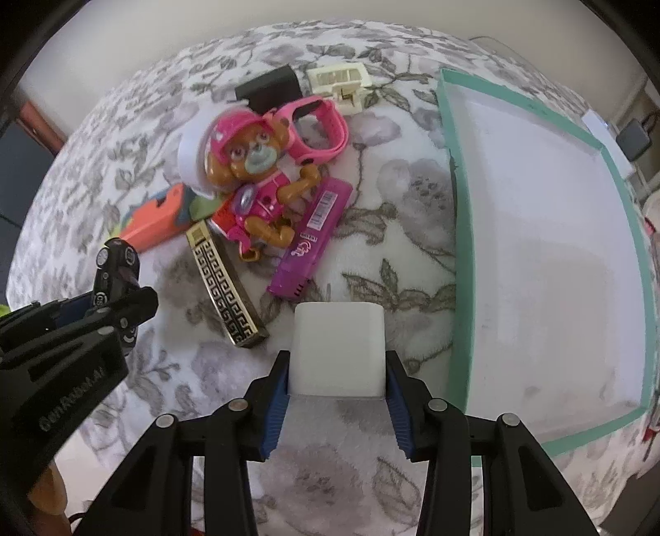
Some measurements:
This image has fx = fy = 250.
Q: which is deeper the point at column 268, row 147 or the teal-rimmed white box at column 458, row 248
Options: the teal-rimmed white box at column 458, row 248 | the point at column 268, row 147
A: the teal-rimmed white box at column 458, row 248
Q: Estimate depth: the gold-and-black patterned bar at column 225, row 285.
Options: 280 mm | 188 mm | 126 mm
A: 126 mm
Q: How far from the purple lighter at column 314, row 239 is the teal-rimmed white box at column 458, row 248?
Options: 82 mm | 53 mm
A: 82 mm
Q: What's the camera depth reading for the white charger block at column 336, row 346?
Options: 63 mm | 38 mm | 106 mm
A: 106 mm
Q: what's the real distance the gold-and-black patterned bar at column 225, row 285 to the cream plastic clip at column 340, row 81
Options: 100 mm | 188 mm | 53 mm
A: 188 mm
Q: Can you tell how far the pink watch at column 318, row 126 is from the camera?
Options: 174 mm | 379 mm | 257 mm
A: 174 mm
